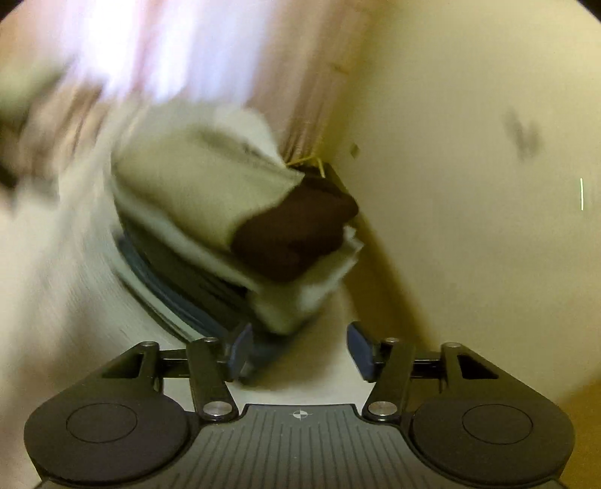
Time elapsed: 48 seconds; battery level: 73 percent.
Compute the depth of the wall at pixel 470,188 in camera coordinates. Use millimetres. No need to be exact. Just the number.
968
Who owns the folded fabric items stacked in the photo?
The photo does not show who owns the folded fabric items.
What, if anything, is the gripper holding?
Nothing.
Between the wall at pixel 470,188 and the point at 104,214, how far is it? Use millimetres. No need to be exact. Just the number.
1261
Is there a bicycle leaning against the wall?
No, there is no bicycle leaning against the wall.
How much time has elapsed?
48 seconds.
